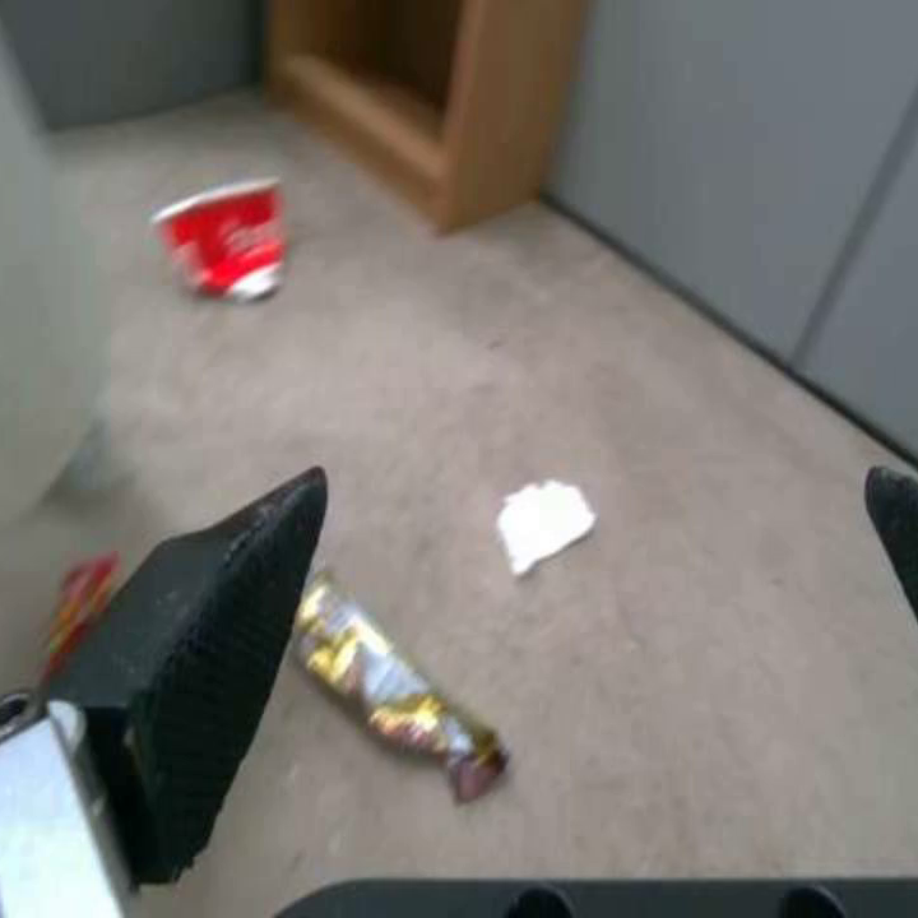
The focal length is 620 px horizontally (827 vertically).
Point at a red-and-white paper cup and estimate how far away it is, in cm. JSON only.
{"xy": [222, 233], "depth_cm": 72.0}
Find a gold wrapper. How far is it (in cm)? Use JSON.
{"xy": [342, 645], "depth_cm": 45.7}
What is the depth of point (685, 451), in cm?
83.4
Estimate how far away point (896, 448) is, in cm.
105.2
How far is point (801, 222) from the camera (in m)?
1.022
